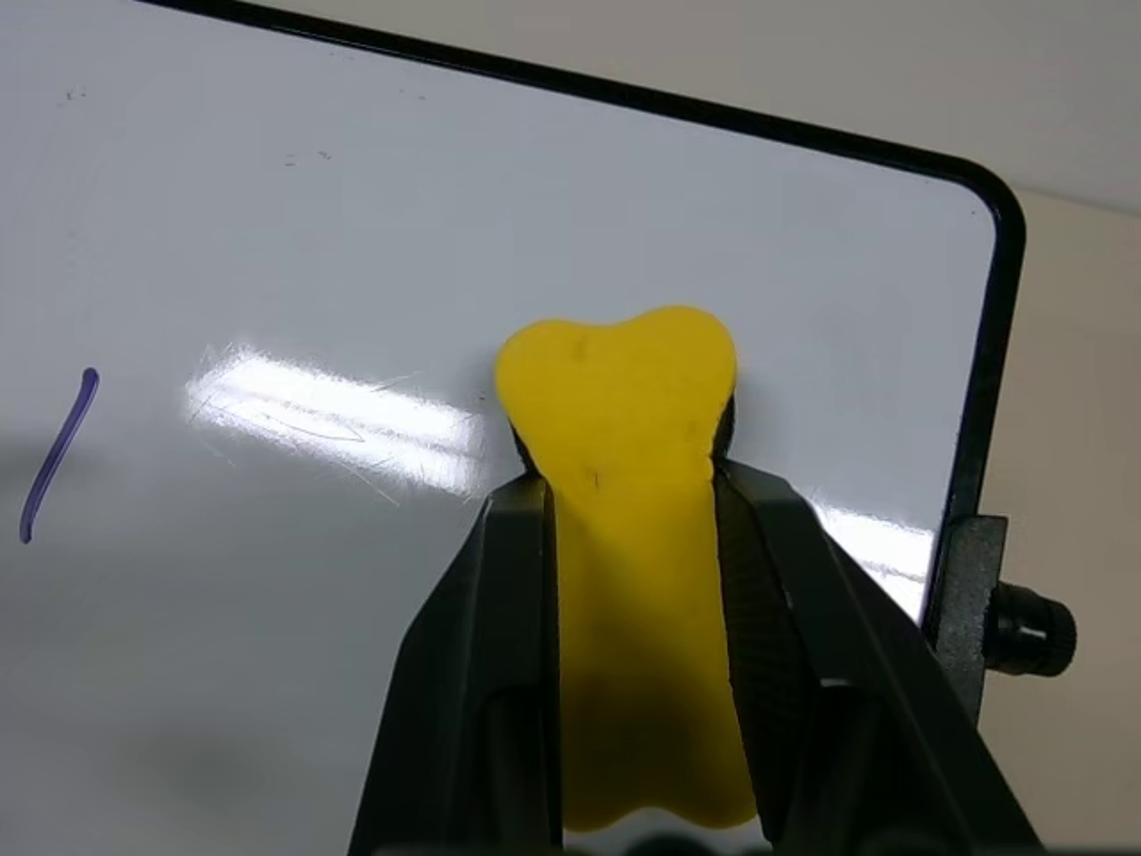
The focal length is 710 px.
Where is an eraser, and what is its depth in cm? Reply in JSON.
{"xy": [624, 464], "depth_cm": 9.9}
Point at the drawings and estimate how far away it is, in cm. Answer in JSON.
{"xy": [54, 453], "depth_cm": 12.1}
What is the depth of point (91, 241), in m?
0.130
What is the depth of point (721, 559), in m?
0.094
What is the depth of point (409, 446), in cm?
12.0
